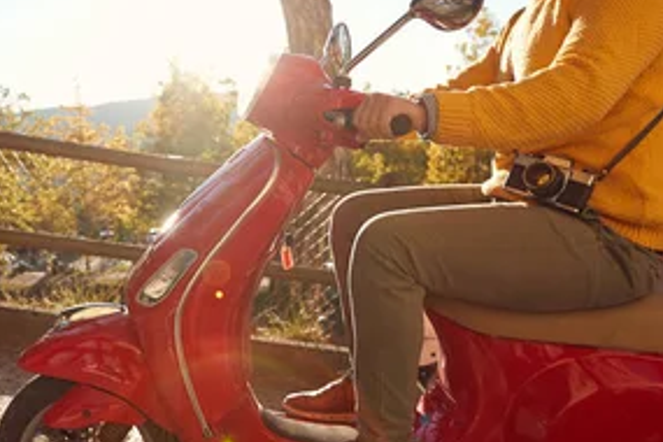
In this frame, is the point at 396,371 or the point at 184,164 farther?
the point at 184,164

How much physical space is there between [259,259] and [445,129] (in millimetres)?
669

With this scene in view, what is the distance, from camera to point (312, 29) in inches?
202

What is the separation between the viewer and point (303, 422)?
7.10ft

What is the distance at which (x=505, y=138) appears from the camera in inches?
65.6

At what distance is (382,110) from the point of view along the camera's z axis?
167 cm

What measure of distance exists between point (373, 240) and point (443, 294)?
0.74 ft

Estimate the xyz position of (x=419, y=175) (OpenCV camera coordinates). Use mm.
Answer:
(2614, -1460, 22816)

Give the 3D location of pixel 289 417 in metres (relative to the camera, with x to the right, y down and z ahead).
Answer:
(-0.14, 0.61, 2.22)

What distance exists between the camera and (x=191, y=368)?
1.90 meters

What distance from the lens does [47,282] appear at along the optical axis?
5.01 meters

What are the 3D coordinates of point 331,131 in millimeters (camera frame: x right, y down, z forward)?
(-9, -238, 1859)

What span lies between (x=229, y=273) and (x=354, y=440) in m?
0.55

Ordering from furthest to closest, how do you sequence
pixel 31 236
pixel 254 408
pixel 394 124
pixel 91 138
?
pixel 91 138, pixel 31 236, pixel 254 408, pixel 394 124

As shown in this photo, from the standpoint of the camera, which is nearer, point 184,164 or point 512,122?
point 512,122

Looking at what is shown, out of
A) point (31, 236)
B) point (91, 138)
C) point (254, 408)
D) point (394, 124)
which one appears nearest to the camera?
point (394, 124)

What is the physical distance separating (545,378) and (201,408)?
871 mm

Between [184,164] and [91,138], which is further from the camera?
[91,138]

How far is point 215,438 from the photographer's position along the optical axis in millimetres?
1910

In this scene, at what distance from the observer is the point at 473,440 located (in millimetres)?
1875

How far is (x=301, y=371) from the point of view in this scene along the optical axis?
3918 mm

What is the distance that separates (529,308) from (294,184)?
67 cm

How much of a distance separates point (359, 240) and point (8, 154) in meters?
4.52
